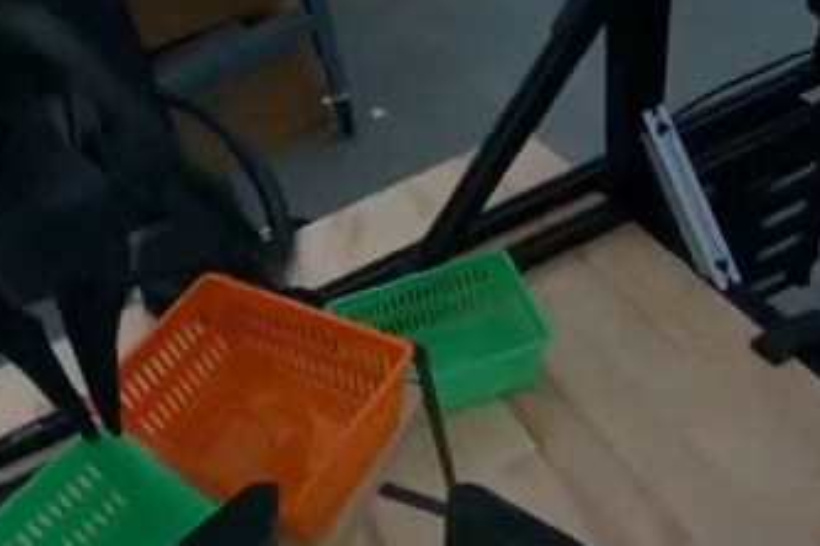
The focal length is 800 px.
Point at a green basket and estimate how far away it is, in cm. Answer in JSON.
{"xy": [459, 306], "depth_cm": 67.1}
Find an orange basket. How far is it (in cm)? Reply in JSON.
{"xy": [262, 379], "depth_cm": 51.6}
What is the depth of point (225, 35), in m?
2.223
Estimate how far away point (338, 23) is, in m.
2.889
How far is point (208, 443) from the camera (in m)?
0.505
